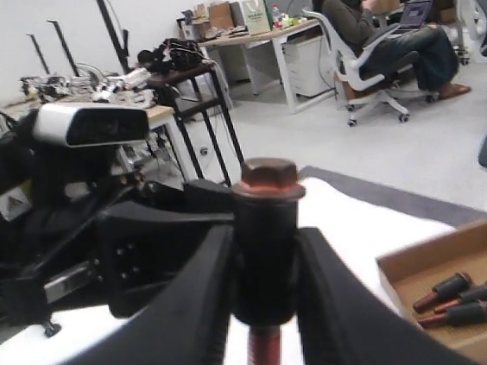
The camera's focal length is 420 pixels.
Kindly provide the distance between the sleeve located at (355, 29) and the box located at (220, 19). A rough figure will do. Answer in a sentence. That's roughly 2.1 meters.
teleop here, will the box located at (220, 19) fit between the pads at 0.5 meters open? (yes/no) Yes.
